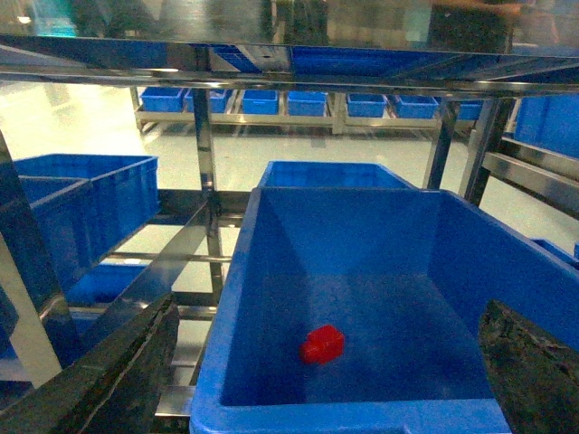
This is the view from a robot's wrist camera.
Width-wise, the red block located at x=323, y=343 comes in at 1.7 inches.
Based on the photo, the length of the red block located at x=323, y=343 is estimated at 2.5 inches.
